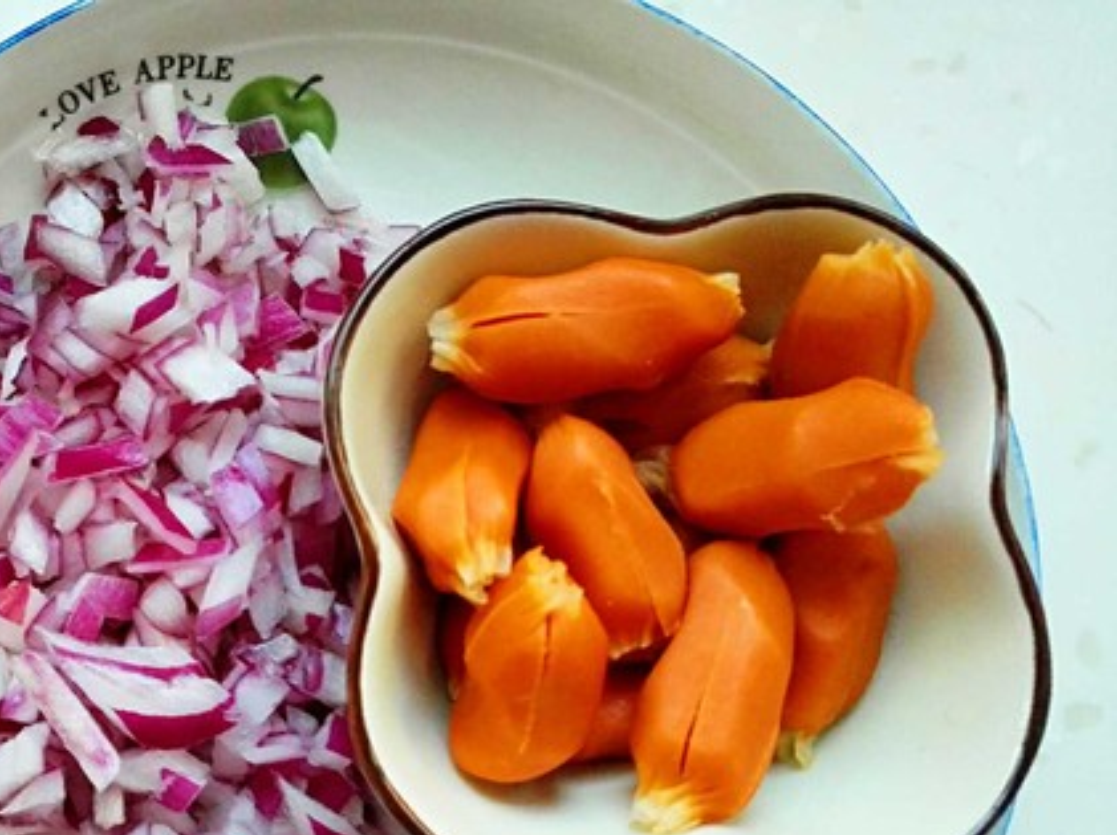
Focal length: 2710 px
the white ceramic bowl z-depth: 0.44m
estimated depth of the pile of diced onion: 0.45m
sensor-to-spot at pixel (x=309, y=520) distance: 0.46m
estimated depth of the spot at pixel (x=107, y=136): 0.46m
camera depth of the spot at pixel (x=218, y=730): 0.45m
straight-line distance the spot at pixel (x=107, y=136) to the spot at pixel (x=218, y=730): 0.10m
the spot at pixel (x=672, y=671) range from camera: 0.42m
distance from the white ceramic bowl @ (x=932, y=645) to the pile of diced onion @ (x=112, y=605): 0.13m
